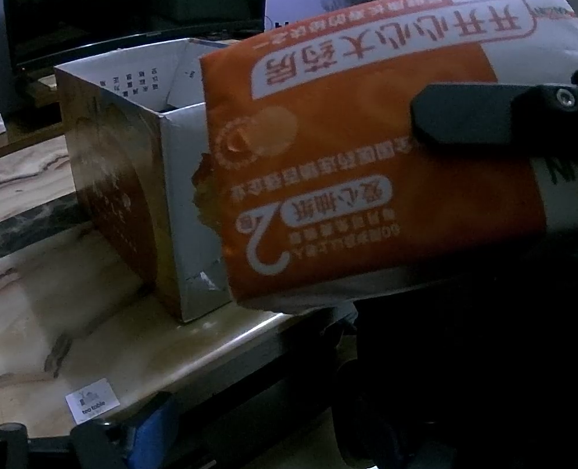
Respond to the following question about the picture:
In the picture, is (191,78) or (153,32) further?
(153,32)

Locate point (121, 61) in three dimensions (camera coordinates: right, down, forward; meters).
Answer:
(-0.228, -0.249, 0.531)

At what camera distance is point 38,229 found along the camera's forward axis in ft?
1.741

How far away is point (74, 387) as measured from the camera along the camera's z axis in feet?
1.085

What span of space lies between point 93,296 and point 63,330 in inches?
2.16

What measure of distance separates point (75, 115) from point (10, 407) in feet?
1.077

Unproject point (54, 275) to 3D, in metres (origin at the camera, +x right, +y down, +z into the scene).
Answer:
(-0.278, 0.042, 0.453)

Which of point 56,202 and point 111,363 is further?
point 56,202

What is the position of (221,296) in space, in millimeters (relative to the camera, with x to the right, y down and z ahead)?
(-67, 62, 420)

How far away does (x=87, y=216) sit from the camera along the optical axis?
1.832 ft

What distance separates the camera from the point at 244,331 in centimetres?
40.6

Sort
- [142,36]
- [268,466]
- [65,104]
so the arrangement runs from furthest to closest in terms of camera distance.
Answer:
[142,36], [268,466], [65,104]

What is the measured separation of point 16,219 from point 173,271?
0.362 meters

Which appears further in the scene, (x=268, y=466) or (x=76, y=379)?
(x=268, y=466)

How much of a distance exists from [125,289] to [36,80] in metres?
1.260

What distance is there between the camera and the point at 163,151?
0.298 meters

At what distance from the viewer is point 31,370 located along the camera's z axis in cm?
33.9

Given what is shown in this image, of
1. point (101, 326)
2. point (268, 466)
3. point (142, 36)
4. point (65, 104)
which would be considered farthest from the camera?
point (142, 36)

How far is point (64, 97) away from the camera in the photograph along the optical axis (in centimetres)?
46.3

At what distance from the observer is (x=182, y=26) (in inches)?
60.48

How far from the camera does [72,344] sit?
37.2 cm

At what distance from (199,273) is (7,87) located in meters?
1.567

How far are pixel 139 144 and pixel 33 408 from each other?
250mm
